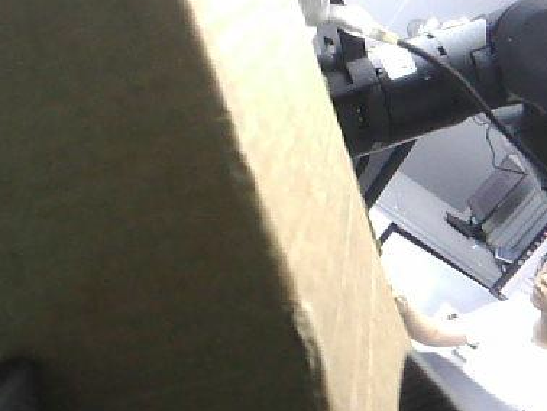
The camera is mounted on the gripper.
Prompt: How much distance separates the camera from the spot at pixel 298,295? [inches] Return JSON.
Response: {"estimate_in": 4.1}

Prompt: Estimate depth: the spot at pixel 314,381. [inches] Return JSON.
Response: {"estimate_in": 4.3}

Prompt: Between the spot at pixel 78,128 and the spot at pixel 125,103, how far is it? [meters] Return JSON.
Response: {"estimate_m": 0.008}

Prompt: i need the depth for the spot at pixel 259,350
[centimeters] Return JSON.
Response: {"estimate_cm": 10.7}

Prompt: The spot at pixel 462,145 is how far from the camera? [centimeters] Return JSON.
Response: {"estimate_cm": 288.6}

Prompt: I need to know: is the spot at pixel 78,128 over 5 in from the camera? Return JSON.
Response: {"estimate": false}

